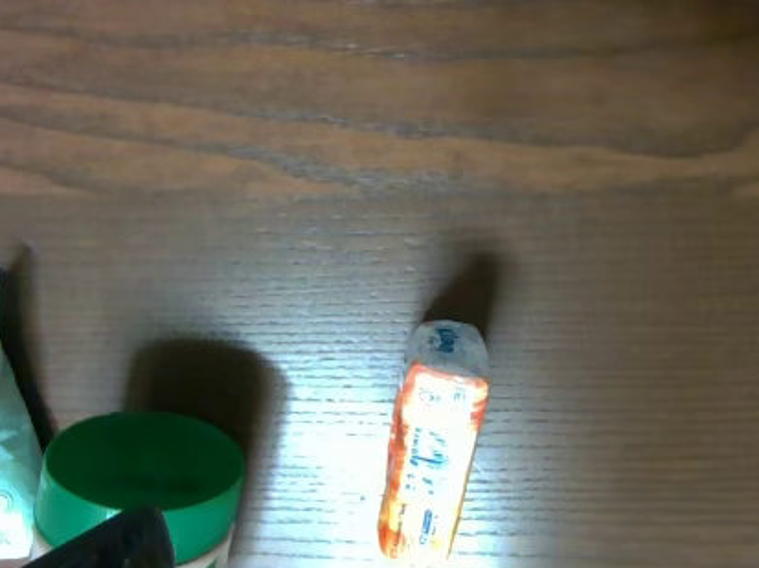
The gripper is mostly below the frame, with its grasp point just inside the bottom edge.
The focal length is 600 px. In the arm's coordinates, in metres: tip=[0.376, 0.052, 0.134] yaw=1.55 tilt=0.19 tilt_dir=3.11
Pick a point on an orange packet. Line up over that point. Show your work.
Orange packet: pixel (432, 458)
Where the gripper would land: (458, 367)
Offset right in the image ≈ -0.008 m
Offset up in the image ≈ -0.029 m
Image right, in the arm's axes = (cos(yaw), sin(yaw)) = (cos(1.55), sin(1.55)) = (0.021, 1.000)
Image up, in the arm's axes = (-sin(yaw), cos(yaw)) = (-1.000, 0.021)
Move = offset right * image right + offset up * image up = -0.008 * (0.021, 1.000) + (-0.029) * (-1.000, 0.021) = (0.029, -0.009) m
New position = tip + move = (0.376, 0.052) + (0.029, -0.009) = (0.405, 0.043) m
Length of the move = sqrt(0.029^2 + (-0.009)^2) = 0.030 m
Lined up already (within 0.02 m)? 0.030 >= 0.02, so no
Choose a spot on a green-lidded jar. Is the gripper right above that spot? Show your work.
Green-lidded jar: pixel (142, 488)
Where the gripper would land: (458, 367)
Offset right in the image ≈ -0.106 m
Offset up in the image ≈ -0.043 m
Image right, in the arm's axes = (cos(yaw), sin(yaw)) = (cos(1.55), sin(1.55)) = (0.021, 1.000)
Image up, in the arm's axes = (-sin(yaw), cos(yaw)) = (-1.000, 0.021)
Move = offset right * image right + offset up * image up = -0.106 * (0.021, 1.000) + (-0.043) * (-1.000, 0.021) = (0.041, -0.107) m
New position = tip + move = (0.376, 0.052) + (0.041, -0.107) = (0.417, -0.055) m
Length of the move = sqrt(0.041^2 + (-0.107)^2) = 0.115 m
Lined up (within 0.02 m)? 0.115 >= 0.02, so no
